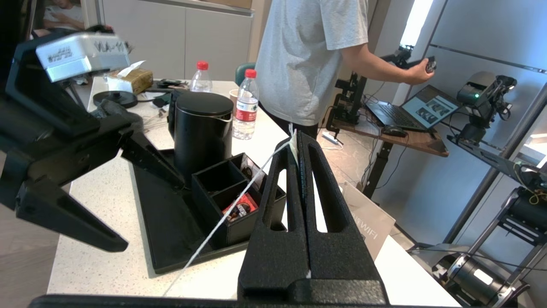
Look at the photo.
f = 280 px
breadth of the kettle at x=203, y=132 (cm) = 12.1
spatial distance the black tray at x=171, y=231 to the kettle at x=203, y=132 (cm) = 19.7
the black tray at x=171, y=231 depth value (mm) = 505
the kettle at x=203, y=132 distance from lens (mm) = 553
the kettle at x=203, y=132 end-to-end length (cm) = 17.3
